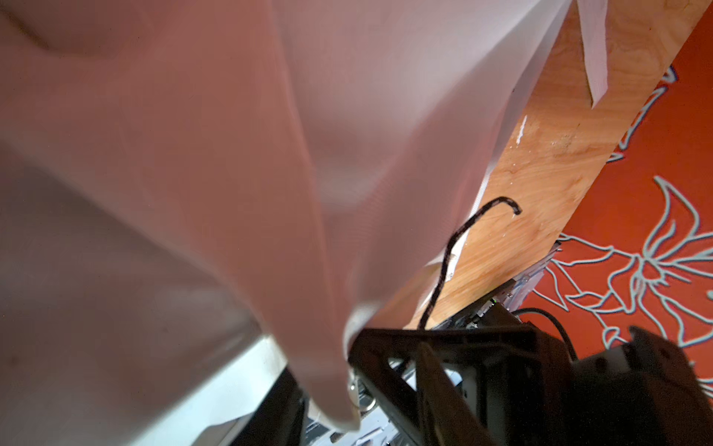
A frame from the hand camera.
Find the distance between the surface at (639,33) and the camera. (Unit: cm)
28.0 cm.
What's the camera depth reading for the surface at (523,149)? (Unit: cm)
26.7 cm.
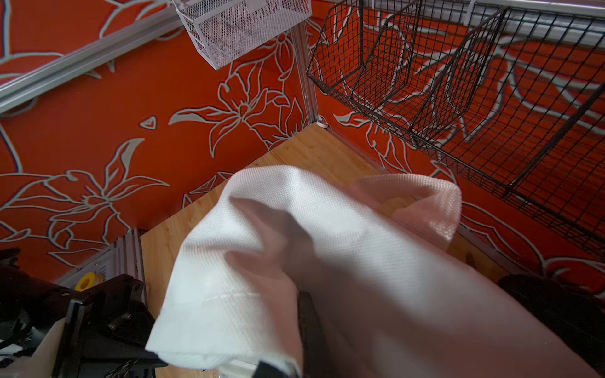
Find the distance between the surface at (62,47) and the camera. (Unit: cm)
41.1 cm.
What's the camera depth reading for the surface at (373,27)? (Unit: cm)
43.0 cm.
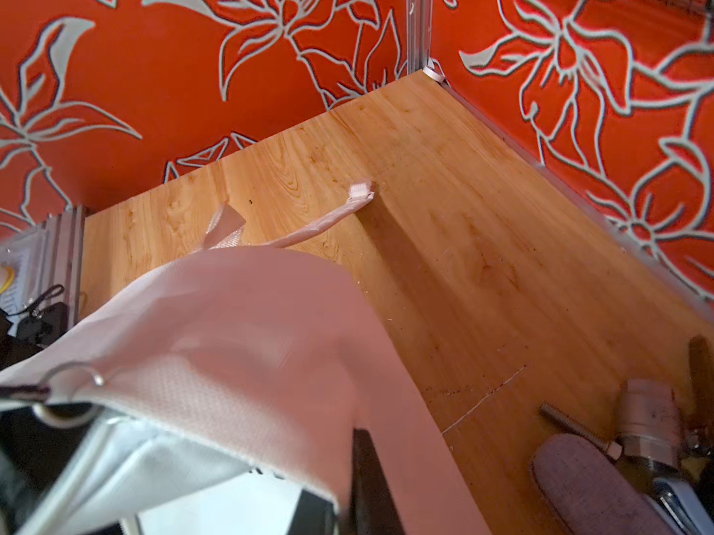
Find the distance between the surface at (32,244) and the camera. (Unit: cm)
56.9 cm.
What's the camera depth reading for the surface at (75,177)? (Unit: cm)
57.7 cm.
